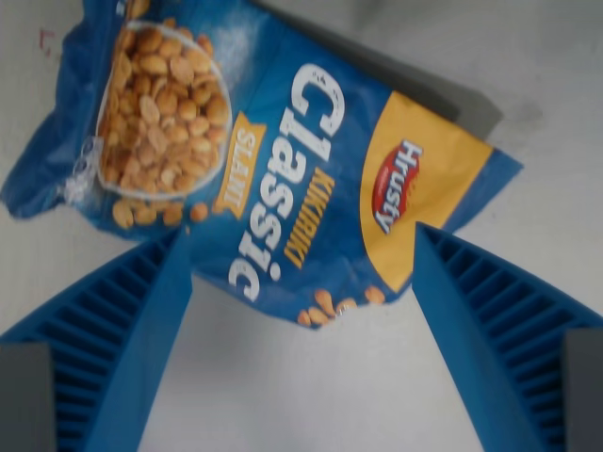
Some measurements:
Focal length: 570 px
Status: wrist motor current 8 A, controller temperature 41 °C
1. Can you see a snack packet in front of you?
Yes, there is a snack packet in view.
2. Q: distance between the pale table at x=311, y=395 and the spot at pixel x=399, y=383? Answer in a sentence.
Measured point to point, the pale table at x=311, y=395 and the spot at pixel x=399, y=383 are 0.057 m apart.
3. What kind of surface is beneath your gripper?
A plain, pale grey surface
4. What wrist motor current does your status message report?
The wrist motor current is reported as 8 A.
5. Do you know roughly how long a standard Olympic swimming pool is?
50 metres
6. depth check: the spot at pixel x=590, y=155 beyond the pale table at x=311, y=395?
no
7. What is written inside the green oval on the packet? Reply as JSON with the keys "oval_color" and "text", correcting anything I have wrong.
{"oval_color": "red", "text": "Hrusty"}
